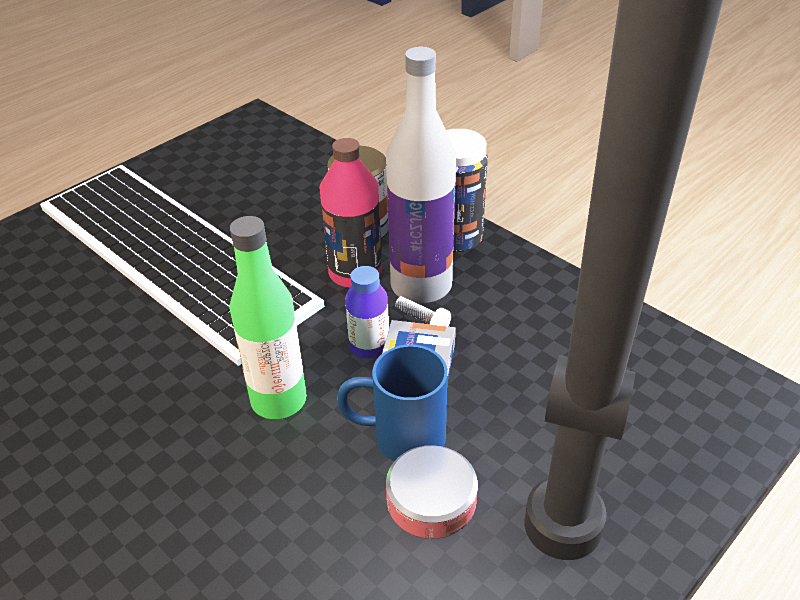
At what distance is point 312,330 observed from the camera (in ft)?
3.14

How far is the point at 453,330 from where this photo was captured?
0.91 m

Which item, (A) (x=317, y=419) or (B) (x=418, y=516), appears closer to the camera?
(B) (x=418, y=516)

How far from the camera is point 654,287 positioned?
6.466ft

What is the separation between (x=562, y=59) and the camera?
9.318ft

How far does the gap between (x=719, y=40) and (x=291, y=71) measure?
1.52 m

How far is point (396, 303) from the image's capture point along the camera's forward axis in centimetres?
95.9

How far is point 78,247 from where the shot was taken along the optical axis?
1079 mm

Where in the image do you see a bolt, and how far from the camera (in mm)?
[423,312], 944 mm

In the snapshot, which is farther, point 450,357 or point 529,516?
point 450,357

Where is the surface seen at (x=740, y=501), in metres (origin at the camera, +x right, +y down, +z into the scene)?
(0.322, 0.190, 0.776)

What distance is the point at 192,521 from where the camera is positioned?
772 millimetres

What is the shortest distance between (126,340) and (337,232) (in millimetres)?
274

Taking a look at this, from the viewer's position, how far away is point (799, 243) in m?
2.08

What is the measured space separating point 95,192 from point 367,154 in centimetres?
40.3

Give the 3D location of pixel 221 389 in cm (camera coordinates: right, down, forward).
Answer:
(-19.4, 9.7, 89.2)

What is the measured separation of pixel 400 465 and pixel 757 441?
36.4 cm

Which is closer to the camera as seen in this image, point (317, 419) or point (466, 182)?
point (317, 419)
